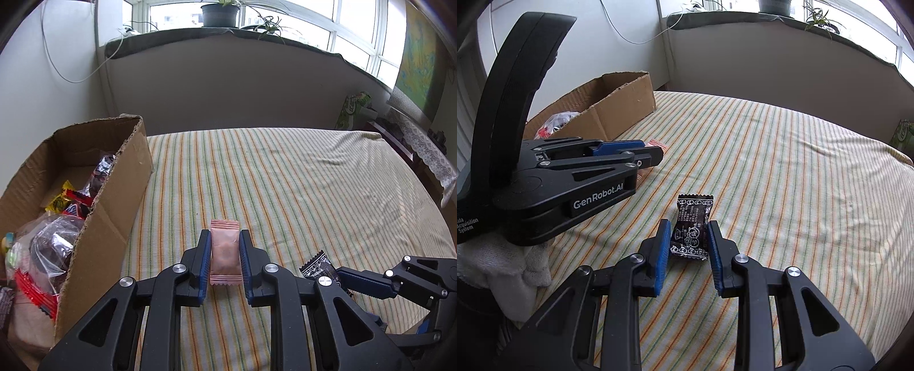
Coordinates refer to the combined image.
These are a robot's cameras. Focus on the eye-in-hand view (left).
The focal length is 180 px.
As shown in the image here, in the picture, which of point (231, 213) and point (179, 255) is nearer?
point (179, 255)

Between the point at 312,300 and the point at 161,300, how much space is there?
66mm

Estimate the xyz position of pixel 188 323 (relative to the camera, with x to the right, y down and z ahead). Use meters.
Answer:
(-0.025, 0.091, 0.092)

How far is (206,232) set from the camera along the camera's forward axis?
117 mm

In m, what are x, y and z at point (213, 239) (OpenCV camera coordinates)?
(-0.009, 0.036, 0.123)

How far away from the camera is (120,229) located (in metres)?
0.11

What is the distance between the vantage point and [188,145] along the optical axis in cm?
21.8

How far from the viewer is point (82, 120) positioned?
0.37 meters

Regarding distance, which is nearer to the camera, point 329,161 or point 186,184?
point 186,184

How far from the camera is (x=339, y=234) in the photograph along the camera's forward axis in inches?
5.73

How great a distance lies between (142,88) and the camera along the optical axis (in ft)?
1.67

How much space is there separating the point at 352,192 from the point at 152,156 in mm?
261

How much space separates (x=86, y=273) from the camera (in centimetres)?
6.3

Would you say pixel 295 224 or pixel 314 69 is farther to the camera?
pixel 314 69

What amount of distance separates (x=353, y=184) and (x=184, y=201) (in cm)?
21.7

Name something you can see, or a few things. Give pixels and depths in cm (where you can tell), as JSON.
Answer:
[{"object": "lace-covered shelf", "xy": [422, 142]}, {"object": "black packet", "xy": [318, 265], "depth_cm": 11.3}, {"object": "cardboard box", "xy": [114, 205], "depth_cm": 10.1}, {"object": "green packet", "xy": [351, 111], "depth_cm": 66.7}, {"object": "striped cloth", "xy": [285, 182], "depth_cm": 18.8}, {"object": "pink snack packet", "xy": [224, 252], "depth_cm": 11.8}]

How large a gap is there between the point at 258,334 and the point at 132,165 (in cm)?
15.9

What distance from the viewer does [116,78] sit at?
448 millimetres
